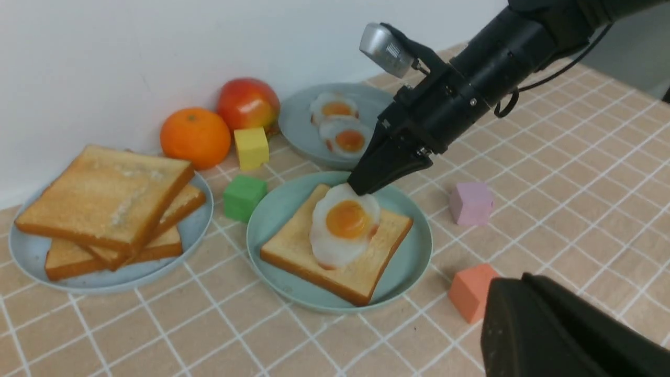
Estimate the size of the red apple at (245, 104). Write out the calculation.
Real size ≈ 7.6 cm
Edge pixels: (219, 100), (279, 110)
Apparent size = sqrt((279 - 219)^2 + (110 - 100)^2) = 61 px
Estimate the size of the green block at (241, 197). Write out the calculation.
Real size ≈ 5.1 cm
Edge pixels: (228, 217), (254, 178)
Apparent size = sqrt((254 - 228)^2 + (217 - 178)^2) = 47 px
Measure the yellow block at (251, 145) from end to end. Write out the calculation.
Real size ≈ 4.9 cm
Edge pixels: (249, 128), (255, 168)
Apparent size = sqrt((255 - 249)^2 + (168 - 128)^2) = 40 px
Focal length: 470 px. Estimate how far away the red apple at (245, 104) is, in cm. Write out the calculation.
Depth = focal length * real size / apparent size = 470 * 7.6 / 61 = 58.6 cm
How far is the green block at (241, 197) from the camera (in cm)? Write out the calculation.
Depth = focal length * real size / apparent size = 470 * 5.1 / 47 = 51.0 cm
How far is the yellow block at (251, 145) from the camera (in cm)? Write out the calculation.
Depth = focal length * real size / apparent size = 470 * 4.9 / 40 = 57.6 cm
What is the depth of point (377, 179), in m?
0.445
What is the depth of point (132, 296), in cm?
43.8
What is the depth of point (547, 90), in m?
0.813
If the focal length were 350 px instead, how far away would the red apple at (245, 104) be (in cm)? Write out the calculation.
Depth = focal length * real size / apparent size = 350 * 7.6 / 61 = 43.6 cm
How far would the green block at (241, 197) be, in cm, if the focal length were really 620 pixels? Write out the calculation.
Depth = focal length * real size / apparent size = 620 * 5.1 / 47 = 67.3 cm
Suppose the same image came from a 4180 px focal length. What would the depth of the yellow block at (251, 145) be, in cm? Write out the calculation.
Depth = focal length * real size / apparent size = 4180 * 4.9 / 40 = 512.0 cm
